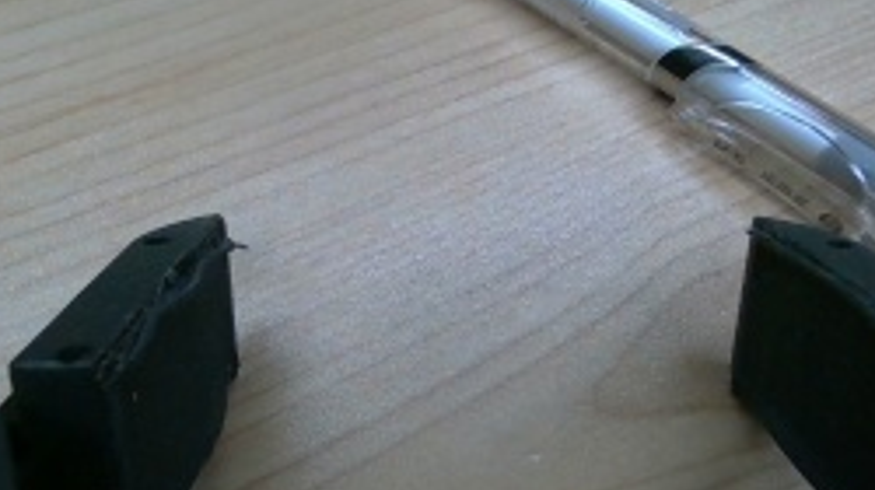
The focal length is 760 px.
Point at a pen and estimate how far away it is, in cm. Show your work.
Location: (848, 180)
Edge pixels: (676, 114), (720, 42)
Apparent size = sqrt((720 - 676)^2 + (114 - 42)^2) = 84 px
True size: about 1.3 cm
Distance = focal length * true size / apparent size = 760 * 1.3 / 84 = 11.8 cm
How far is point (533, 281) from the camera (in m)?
0.112
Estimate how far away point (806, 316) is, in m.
0.078
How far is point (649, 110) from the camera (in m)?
0.128
